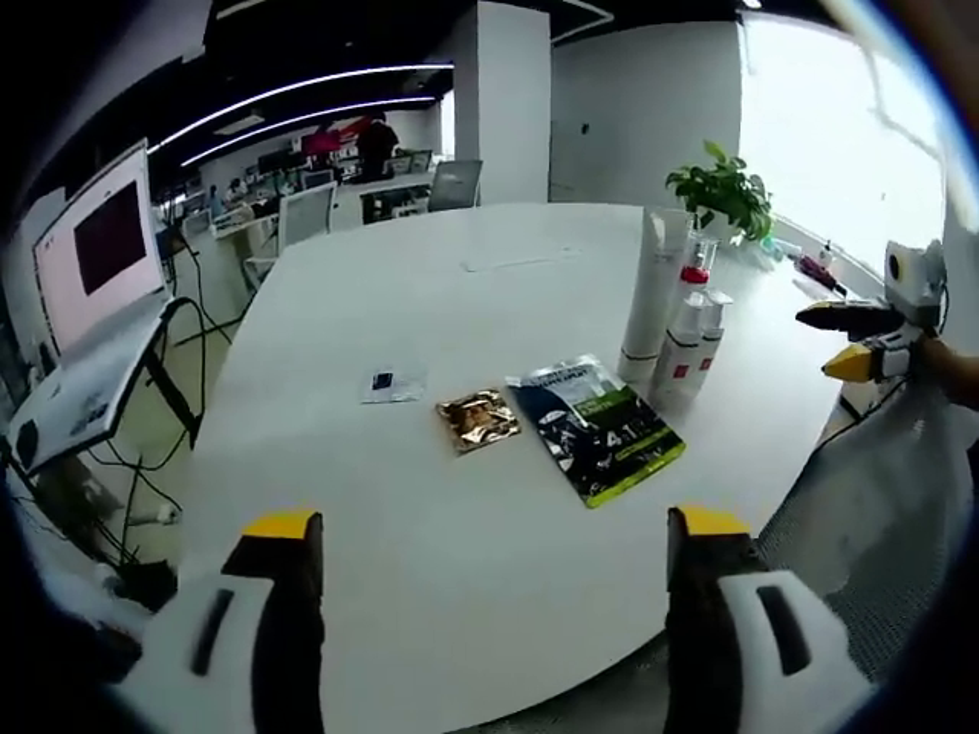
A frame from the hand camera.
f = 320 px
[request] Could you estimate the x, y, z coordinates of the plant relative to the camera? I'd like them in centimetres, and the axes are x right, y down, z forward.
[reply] (70.0, -54.3, 69.6)
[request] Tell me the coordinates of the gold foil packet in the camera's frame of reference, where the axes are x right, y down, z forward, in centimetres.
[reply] (-1.3, 4.9, 29.5)
